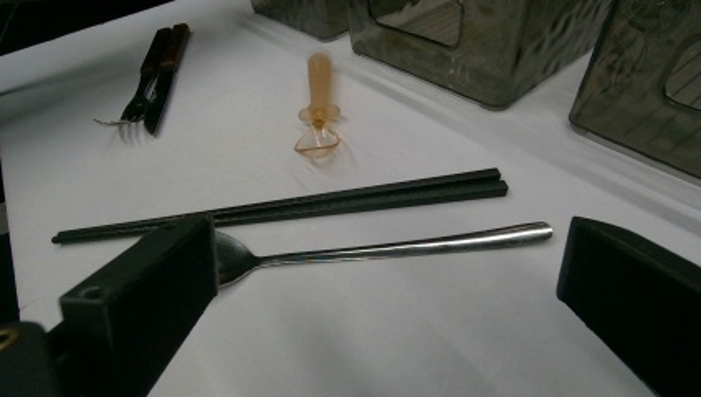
Query: Please report the distance between the lens and the dark-handled metal fork at (x=149, y=81).
Result: 31.3cm
Query: Please report the distance between the lens and the polished steel spoon at (x=381, y=248).
Result: 16.6cm
Query: Please report the distance between the lens and the point at (x=220, y=103).
Result: 28.0cm
Query: Please report the distance between the lens and the small translucent amber plastic spoon at (x=318, y=106).
Result: 24.5cm
Query: Please report the distance between the lens and the point at (x=50, y=91).
Result: 34.2cm
Query: Please report the distance between the lens and the point at (x=571, y=273).
Result: 8.9cm
